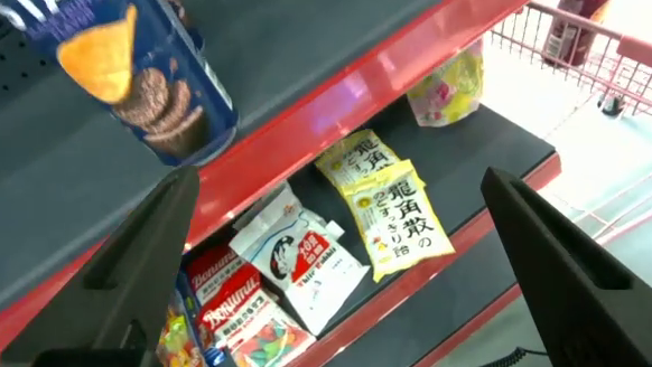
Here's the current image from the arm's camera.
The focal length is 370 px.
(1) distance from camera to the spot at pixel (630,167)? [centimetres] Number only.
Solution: 106.9
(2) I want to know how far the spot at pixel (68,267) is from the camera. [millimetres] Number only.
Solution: 232
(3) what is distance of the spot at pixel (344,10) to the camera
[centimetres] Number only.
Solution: 28.5
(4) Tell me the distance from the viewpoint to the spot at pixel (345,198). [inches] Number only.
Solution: 26.4
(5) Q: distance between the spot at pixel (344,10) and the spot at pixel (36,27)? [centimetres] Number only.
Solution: 19.7
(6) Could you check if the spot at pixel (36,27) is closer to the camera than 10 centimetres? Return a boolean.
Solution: false
